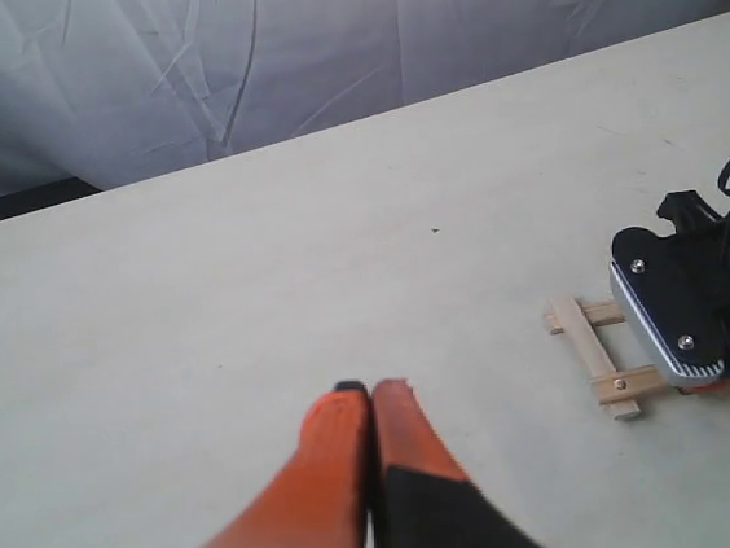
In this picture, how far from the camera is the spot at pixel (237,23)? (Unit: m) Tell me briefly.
In camera coordinates, the spot at pixel (237,23) has a depth of 0.707 m.
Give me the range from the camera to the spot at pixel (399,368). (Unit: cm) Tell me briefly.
Along the camera's viewing axis, the spot at pixel (399,368) is 48.1 cm out.
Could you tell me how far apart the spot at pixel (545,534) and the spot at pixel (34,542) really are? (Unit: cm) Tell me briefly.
Straight-line distance, the spot at pixel (545,534) to the spot at pixel (34,542): 32.4 cm.
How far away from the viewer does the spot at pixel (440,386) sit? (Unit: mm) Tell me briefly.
Seen from the camera, the spot at pixel (440,386) lies at a depth of 468 mm.
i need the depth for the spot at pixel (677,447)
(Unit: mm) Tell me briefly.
The z-distance from the camera to the spot at pixel (677,447) is 424 mm.
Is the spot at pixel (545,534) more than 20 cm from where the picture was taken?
yes
